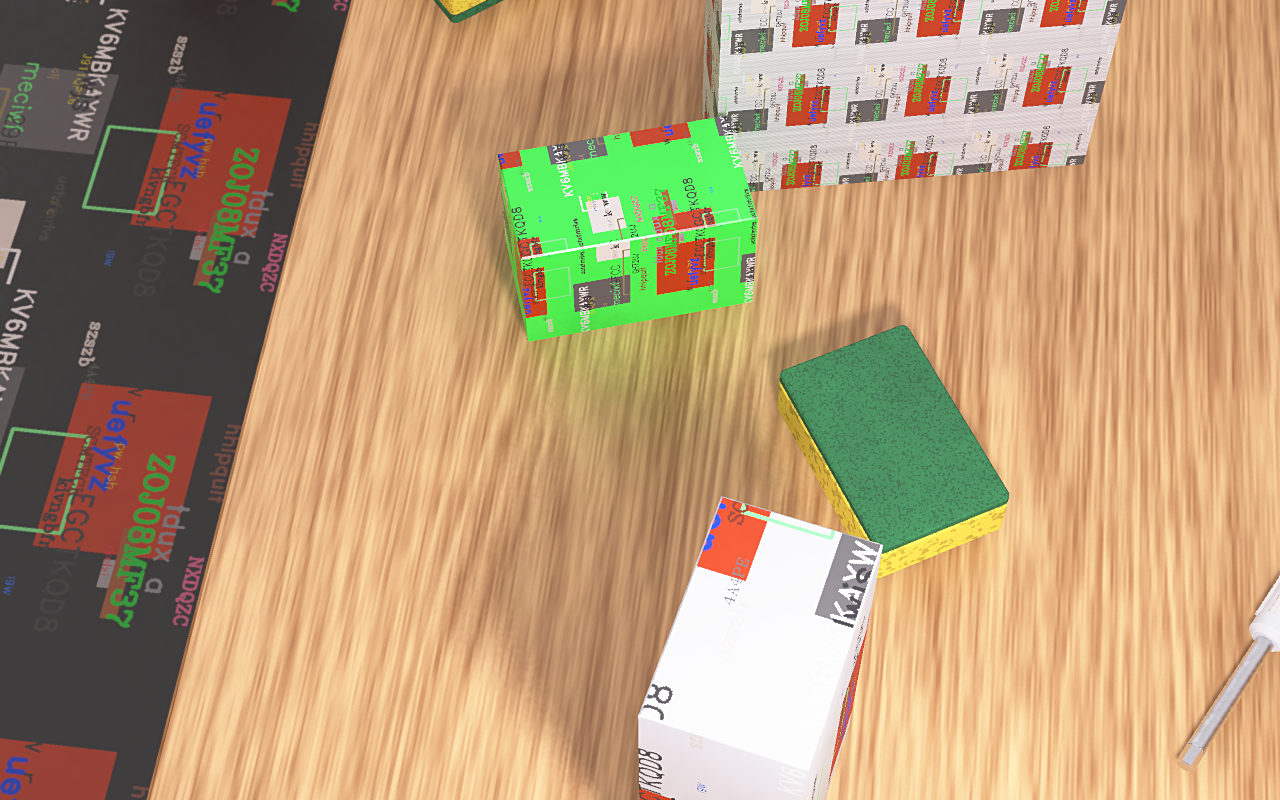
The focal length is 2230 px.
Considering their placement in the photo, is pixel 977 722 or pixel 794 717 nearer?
pixel 794 717

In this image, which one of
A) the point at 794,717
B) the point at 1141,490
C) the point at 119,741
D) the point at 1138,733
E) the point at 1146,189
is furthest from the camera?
the point at 119,741

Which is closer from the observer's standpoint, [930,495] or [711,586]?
[711,586]

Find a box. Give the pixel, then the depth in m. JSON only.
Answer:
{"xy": [759, 662], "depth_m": 0.838}

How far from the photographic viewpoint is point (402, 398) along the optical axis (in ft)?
3.627

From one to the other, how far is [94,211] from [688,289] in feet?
3.984

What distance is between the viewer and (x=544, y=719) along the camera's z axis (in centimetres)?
101.5

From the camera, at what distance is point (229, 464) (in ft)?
6.670

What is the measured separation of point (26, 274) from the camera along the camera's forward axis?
7.036 feet

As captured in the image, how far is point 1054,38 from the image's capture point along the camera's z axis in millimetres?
1089

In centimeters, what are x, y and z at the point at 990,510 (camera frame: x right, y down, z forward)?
(16.3, 5.1, 104.1)

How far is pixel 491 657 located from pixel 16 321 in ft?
4.000

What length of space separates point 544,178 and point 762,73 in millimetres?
118

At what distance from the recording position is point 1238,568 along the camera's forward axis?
1054mm

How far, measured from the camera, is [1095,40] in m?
1.093

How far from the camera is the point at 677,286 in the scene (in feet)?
3.635

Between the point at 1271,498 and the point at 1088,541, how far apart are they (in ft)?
0.306

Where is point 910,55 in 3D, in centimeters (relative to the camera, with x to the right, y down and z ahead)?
(13.2, -16.8, 108.9)
